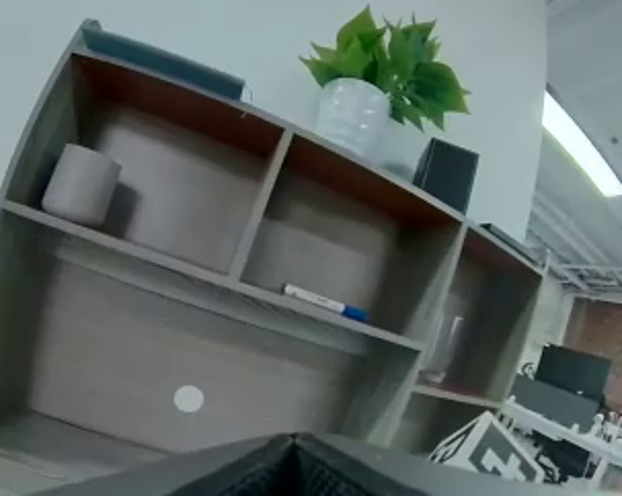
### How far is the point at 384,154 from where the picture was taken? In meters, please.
0.586 m from the camera.

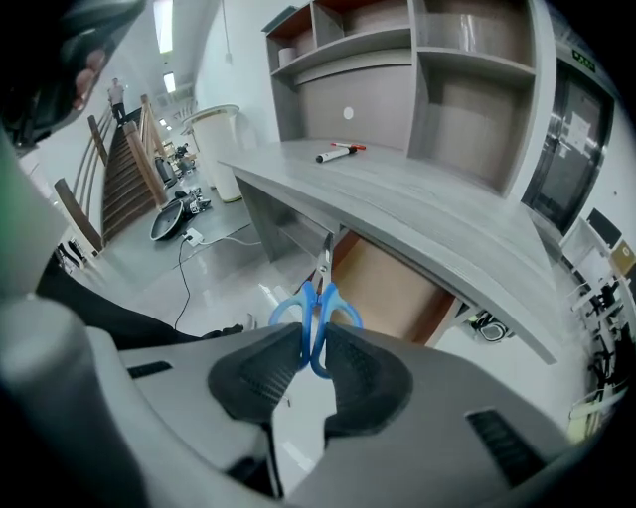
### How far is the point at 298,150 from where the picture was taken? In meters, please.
0.401 m from the camera.

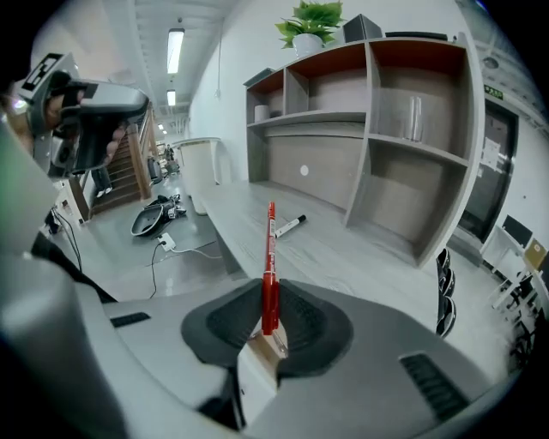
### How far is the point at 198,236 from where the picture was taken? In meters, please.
0.977 m from the camera.

